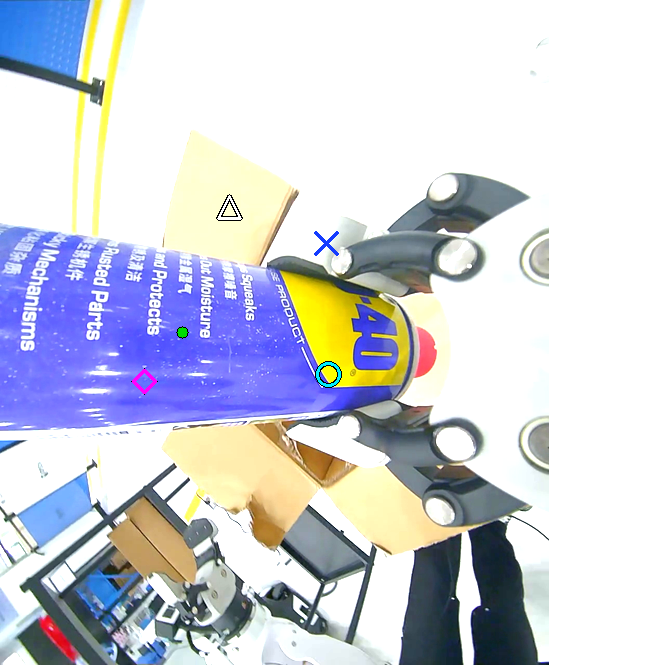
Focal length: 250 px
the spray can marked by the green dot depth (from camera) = 0.066 meters
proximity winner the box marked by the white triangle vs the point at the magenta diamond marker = the point at the magenta diamond marker
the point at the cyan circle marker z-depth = 0.084 meters
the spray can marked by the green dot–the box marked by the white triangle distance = 0.246 meters
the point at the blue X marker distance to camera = 0.082 meters
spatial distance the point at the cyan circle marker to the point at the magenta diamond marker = 0.055 meters
